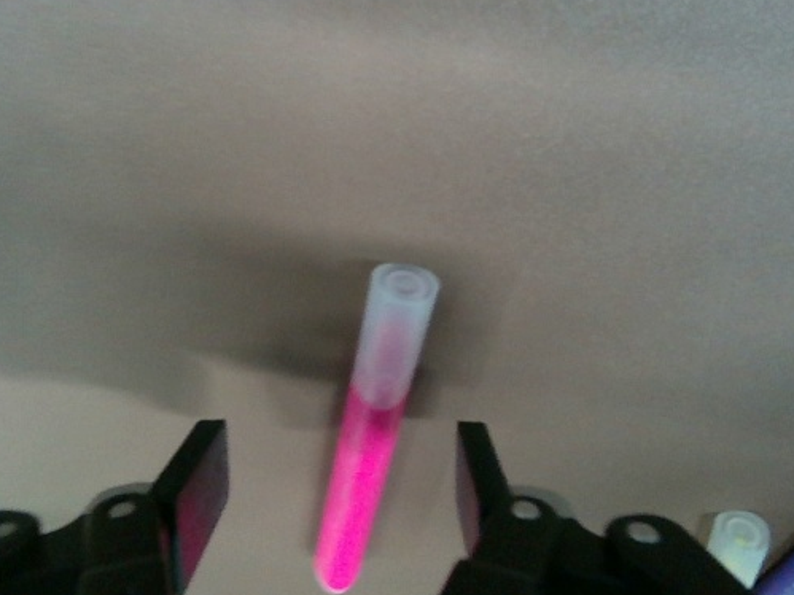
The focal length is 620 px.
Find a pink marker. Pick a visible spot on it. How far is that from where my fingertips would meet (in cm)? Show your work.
Where the fingertips would meet: pixel (339, 476), depth ≈ 16.4 cm
Pink marker: pixel (373, 447), depth ≈ 16.9 cm
Forward = object depth - fingertip depth = 16.9 - 16.4 = 0.5 cm
Right of the fingertips ≈ 0.9 cm
Down from the fingertips ≈ -0.6 cm
Straight-line distance = √(forward² + right² + down²) = √(0.5² + 0.9² + (-0.6)²) = 1.2 cm
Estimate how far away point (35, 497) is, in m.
0.202
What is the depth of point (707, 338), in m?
0.155
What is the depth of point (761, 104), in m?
0.120
